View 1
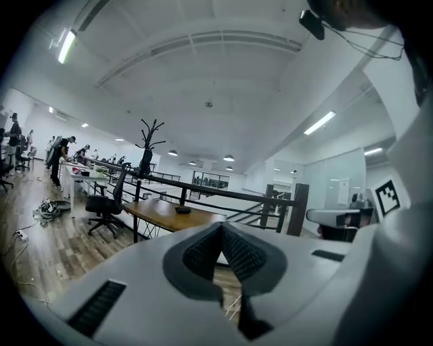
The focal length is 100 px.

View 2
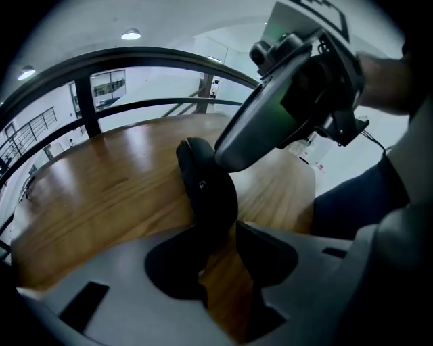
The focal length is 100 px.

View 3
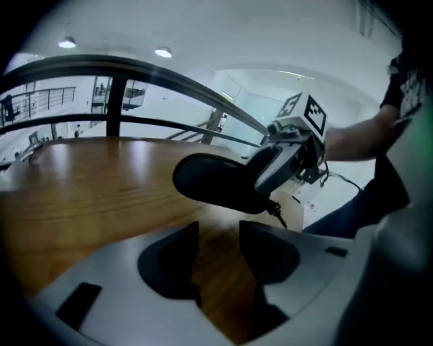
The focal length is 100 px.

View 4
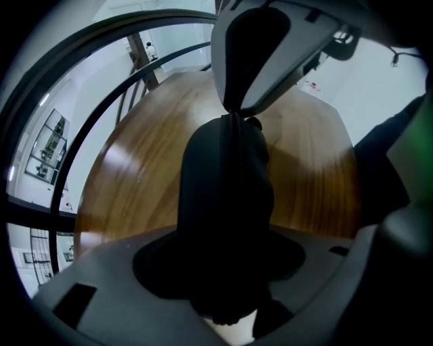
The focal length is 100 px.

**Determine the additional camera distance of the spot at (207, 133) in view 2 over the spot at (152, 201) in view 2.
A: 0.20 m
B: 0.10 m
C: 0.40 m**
A

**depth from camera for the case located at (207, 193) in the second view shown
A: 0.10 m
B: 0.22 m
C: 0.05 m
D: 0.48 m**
A

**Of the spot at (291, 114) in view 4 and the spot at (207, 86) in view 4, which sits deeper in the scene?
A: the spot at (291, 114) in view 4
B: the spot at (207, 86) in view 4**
B

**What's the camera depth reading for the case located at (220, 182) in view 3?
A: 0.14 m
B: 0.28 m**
A

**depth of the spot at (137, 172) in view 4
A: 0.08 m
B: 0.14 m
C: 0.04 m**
B

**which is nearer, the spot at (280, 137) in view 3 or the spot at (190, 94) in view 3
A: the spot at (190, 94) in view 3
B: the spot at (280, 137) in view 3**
B

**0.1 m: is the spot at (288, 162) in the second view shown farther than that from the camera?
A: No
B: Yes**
B

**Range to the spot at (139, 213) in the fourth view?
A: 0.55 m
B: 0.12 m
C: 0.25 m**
B

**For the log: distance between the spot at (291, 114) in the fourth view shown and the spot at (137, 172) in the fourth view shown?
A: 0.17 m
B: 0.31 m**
B

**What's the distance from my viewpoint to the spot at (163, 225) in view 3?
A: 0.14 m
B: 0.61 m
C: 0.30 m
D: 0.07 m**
A

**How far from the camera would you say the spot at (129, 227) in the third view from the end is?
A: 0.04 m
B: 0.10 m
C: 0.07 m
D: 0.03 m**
B

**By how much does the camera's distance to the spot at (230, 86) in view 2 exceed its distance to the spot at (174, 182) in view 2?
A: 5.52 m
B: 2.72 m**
B

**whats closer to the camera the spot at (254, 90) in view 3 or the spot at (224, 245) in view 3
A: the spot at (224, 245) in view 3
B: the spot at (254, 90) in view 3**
A

